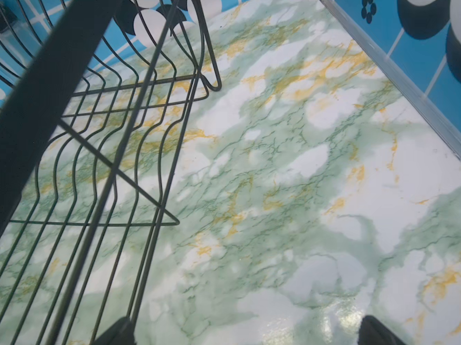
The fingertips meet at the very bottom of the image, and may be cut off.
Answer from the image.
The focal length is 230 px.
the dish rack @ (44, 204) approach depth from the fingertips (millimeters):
170
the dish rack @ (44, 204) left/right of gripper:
left
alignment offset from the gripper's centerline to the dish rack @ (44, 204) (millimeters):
227 to the left / 37 down
